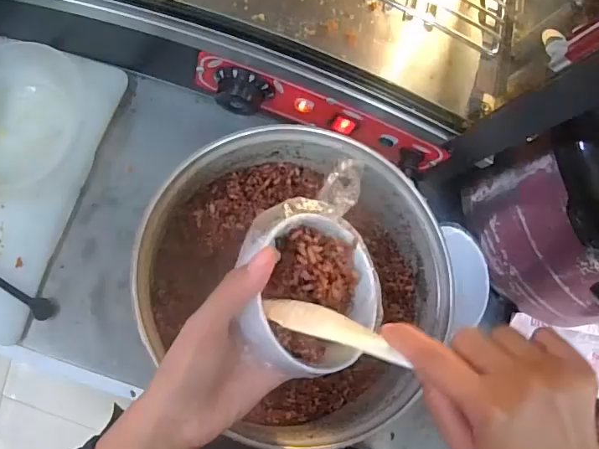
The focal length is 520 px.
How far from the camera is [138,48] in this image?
480 millimetres

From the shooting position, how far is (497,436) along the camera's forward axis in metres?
0.213

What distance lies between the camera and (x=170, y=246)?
40.8 cm

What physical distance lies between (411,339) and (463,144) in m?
0.244

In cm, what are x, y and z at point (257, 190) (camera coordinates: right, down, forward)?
(-3.4, -2.8, 42.9)

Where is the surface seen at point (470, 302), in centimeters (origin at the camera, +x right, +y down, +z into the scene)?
(17.3, 7.3, 49.7)

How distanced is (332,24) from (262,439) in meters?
0.331

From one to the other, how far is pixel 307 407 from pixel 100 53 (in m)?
0.389

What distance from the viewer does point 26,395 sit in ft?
3.731

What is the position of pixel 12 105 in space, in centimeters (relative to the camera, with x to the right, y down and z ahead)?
(-26.9, -12.3, 43.3)

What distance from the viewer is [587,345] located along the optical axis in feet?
1.813

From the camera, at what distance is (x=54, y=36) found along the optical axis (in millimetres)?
460

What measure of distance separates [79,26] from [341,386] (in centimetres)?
42.6

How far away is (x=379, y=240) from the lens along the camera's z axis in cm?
44.0

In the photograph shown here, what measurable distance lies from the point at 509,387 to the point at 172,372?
0.575 ft

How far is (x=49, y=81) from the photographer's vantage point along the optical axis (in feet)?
1.467

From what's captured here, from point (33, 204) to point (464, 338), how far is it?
0.379 m

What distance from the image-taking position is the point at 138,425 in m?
0.271
